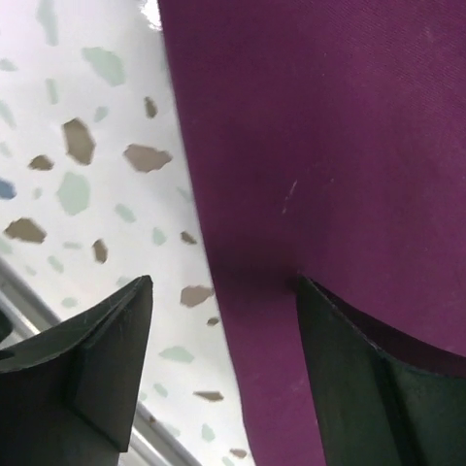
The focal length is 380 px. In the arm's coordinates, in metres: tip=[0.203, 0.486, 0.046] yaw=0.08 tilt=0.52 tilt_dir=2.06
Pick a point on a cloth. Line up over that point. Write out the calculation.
Cloth: at (365, 146)
Going straight down, the gripper lands at: (236, 258)
Error right in the picture ≈ 0.048 m
Error up in the picture ≈ 0.050 m
Picture right, in the arm's axes = (cos(yaw), sin(yaw)) = (cos(0.08), sin(0.08)) = (0.997, 0.080)
Picture up, in the arm's axes = (-sin(yaw), cos(yaw)) = (-0.080, 0.997)
Move = error right × picture right + error up × picture up = 0.048 × (0.997, 0.080) + 0.050 × (-0.080, 0.997) = (0.044, 0.054) m
New position = tip + move = (0.203, 0.486) + (0.044, 0.054) = (0.247, 0.540) m
Length of the move = √(0.044² + 0.054²) = 0.070 m
Lined up to begin with (within 0.02 m)? 0.070 ≥ 0.02, so no
